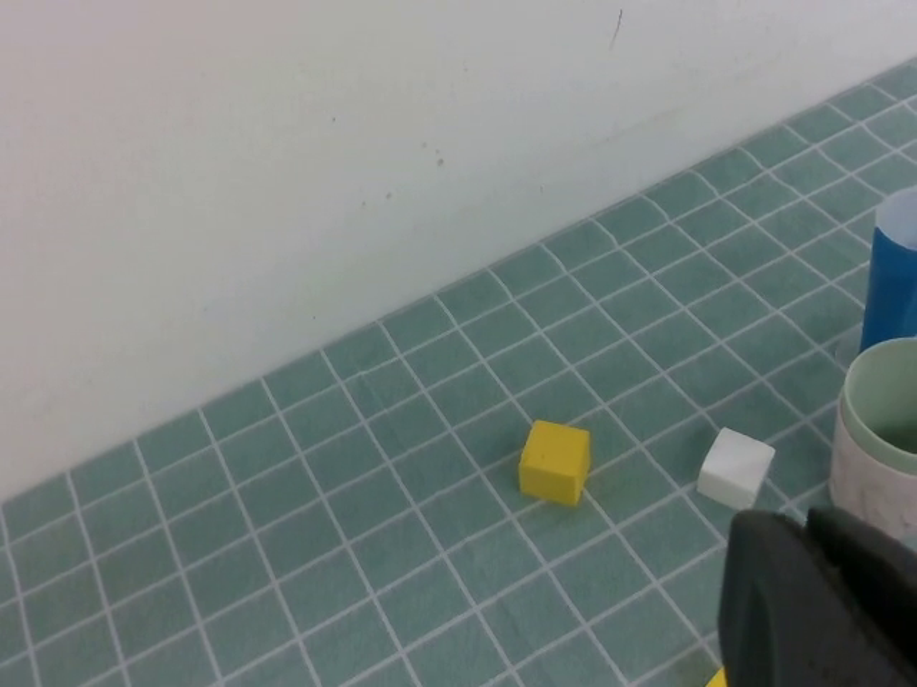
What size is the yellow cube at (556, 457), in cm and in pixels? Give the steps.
Actual span: about 4.7 cm
Endpoints: (546, 498), (564, 426)
Span in the image = sqrt((564 - 546)^2 + (498 - 426)^2) = 74 px
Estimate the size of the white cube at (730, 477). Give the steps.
Actual span: about 4.3 cm
Endpoints: (720, 503), (747, 436)
Span in the image = sqrt((747 - 720)^2 + (503 - 436)^2) = 72 px
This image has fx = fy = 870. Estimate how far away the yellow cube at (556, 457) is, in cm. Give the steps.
Depth = focal length * actual span / span in the image = 870 * 4.7 / 74 = 55.3 cm
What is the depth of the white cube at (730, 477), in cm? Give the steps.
Depth = focal length * actual span / span in the image = 870 * 4.3 / 72 = 52.0 cm
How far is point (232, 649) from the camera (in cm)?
51.1
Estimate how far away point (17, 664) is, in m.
0.52
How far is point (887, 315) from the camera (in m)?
0.53
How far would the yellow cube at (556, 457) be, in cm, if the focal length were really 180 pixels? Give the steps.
Depth = focal length * actual span / span in the image = 180 * 4.7 / 74 = 11.4 cm
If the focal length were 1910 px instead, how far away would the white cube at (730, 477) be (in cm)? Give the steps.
Depth = focal length * actual span / span in the image = 1910 * 4.3 / 72 = 114.1 cm
